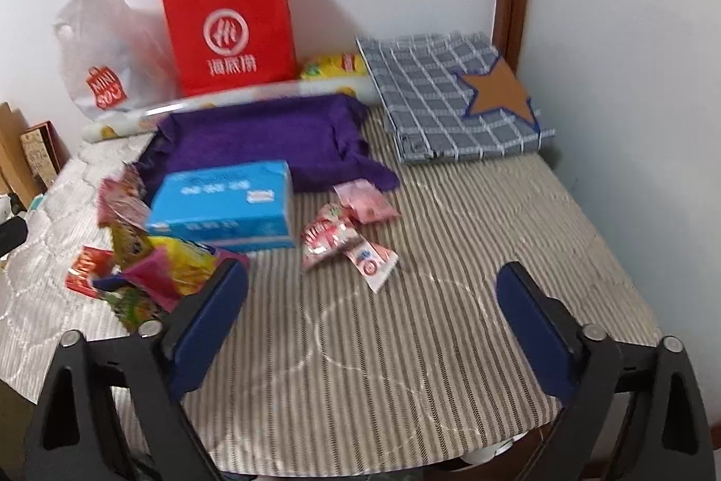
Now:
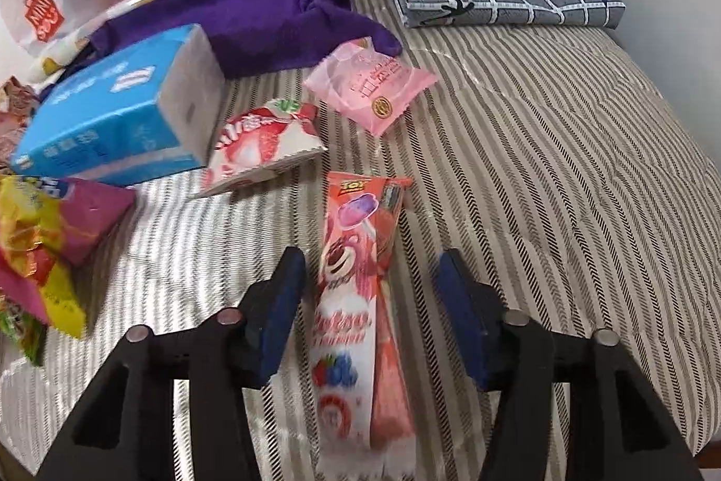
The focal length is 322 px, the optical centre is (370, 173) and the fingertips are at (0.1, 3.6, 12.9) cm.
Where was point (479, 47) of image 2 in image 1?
[445, 180]
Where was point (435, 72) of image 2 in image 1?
[417, 199]
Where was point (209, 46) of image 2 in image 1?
[289, 175]
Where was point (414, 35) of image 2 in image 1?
[406, 171]
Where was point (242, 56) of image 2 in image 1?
[308, 182]
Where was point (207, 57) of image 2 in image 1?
[290, 182]
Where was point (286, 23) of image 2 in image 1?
[338, 168]
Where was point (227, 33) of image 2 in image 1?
[298, 166]
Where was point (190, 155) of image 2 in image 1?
[290, 240]
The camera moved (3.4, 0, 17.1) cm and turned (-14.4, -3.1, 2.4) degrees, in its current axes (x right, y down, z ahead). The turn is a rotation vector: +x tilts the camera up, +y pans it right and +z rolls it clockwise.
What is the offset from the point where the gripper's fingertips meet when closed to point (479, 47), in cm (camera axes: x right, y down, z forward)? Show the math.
Same point in image 1: (445, 180)
Lens distortion: too large to triangulate
Estimated depth ≈ 22.2 cm
Right of the camera ≈ 8.3 cm
Down from the camera ≈ -9.6 cm
Offset = (right, down, depth) - fingertips = (8.3, -9.6, 22.2) - (0.1, 3.6, 12.9) = (8.2, -13.2, 9.3) cm
Between the fingers? no
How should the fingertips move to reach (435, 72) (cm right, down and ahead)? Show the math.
Same point in image 1: (417, 199)
Lens distortion: too large to triangulate
Estimated depth ≈ 20.1 cm
Right of the camera ≈ 4.2 cm
Down from the camera ≈ -6.7 cm
Offset = (right, down, depth) - fingertips = (4.2, -6.7, 20.1) - (0.1, 3.6, 12.9) = (4.1, -10.3, 7.2) cm
Between the fingers? no
